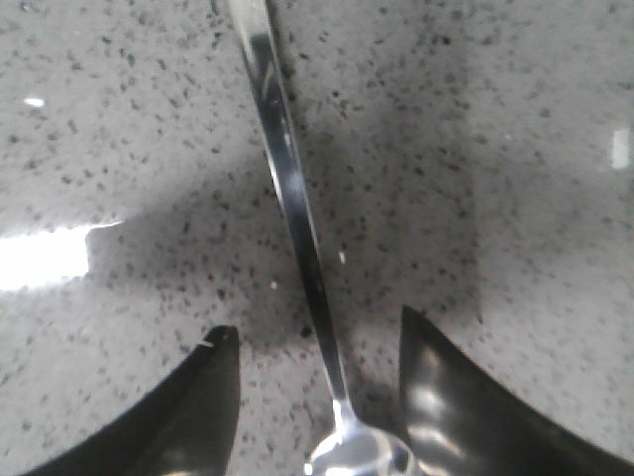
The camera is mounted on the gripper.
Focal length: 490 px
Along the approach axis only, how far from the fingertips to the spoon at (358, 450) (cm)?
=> 1.6 cm.
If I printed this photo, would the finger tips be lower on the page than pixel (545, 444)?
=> No.
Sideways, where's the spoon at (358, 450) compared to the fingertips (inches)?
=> 0.4 in to the right.
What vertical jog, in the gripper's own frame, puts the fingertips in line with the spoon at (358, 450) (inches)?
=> 1.7 in down.
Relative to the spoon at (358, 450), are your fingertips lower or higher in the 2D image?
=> Higher.
